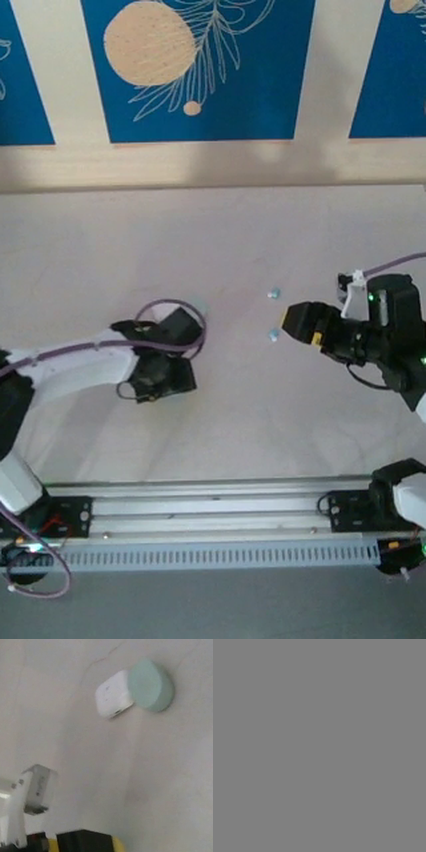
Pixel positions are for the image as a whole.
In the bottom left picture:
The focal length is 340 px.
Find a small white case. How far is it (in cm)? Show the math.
Location: (111, 696)
Endpoints: (109, 677), (116, 715)
Size in the image = sqrt((116 - 109)^2 + (715 - 677)^2) = 39 px
Actual size ≈ 4.6 cm
Depth = focal length * actual size / size in the image = 340 * 4.6 / 39 = 40.1 cm
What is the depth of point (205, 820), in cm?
30.6
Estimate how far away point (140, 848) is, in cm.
36.0
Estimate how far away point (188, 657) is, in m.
0.342
